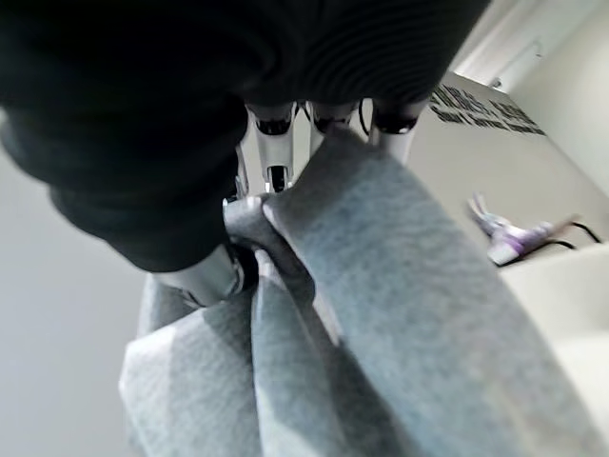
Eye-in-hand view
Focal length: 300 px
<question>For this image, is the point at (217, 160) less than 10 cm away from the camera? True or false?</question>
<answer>True.</answer>
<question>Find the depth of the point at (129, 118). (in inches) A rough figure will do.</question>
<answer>It's 2 in away.</answer>
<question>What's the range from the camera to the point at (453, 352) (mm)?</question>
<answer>Roughly 70 mm from the viewpoint.</answer>
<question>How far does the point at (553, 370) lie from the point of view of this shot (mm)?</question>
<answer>Its depth is about 69 mm.</answer>
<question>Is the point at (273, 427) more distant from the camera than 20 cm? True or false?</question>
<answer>False.</answer>
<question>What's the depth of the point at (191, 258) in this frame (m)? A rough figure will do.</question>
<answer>That's 0.08 m.</answer>
